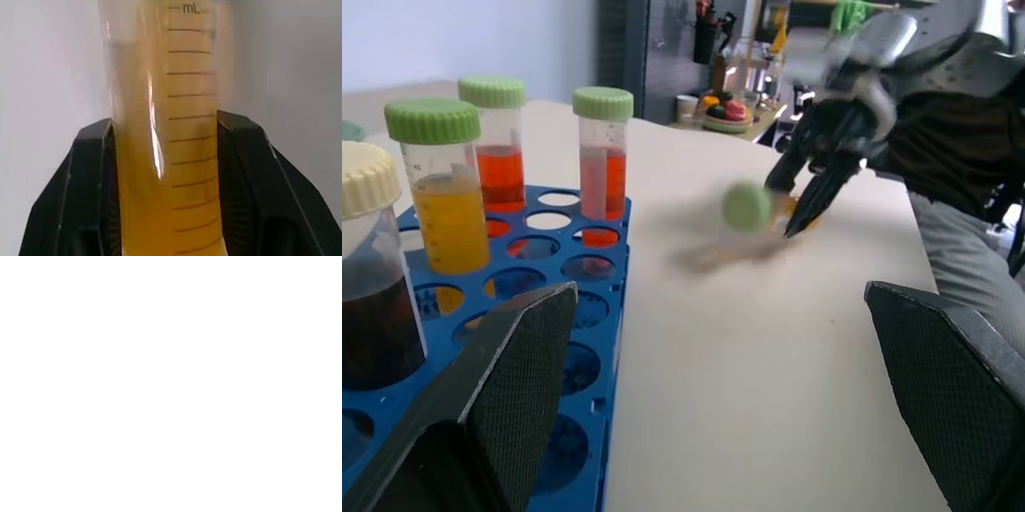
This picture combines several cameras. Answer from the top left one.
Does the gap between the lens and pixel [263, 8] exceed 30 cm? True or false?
False

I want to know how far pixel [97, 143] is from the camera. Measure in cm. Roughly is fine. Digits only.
8

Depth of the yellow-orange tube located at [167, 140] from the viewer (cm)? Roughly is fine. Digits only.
9

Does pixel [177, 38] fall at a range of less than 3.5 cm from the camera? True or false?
False

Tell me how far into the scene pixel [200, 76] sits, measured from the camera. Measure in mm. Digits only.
90

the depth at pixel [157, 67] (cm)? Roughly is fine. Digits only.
9

